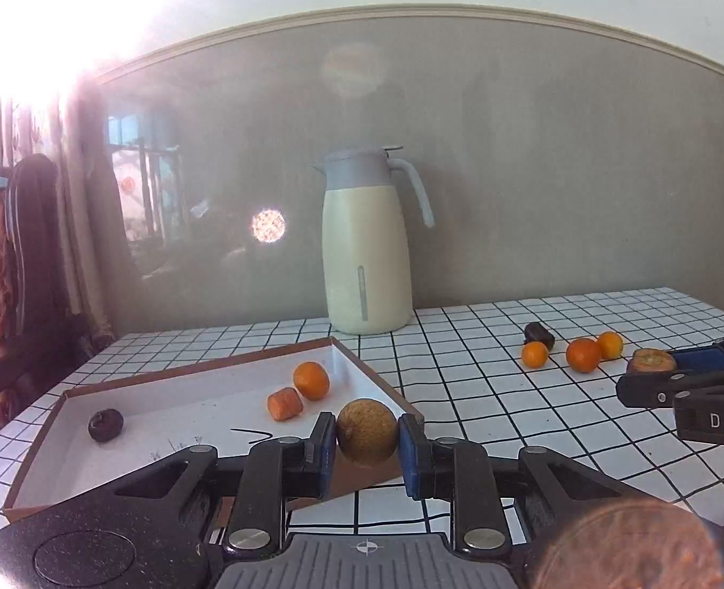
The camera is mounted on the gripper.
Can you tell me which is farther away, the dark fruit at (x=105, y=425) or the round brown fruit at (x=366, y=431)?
The dark fruit.
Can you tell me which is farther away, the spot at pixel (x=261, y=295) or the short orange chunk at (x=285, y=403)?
The spot at pixel (x=261, y=295).
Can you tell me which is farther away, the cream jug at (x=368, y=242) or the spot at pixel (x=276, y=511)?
The cream jug at (x=368, y=242).
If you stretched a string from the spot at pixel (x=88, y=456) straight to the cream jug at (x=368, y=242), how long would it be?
Approximately 44.3 centimeters.
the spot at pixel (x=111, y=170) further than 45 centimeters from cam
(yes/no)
Yes.
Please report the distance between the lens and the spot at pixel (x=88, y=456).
Approximately 30.6 centimeters.
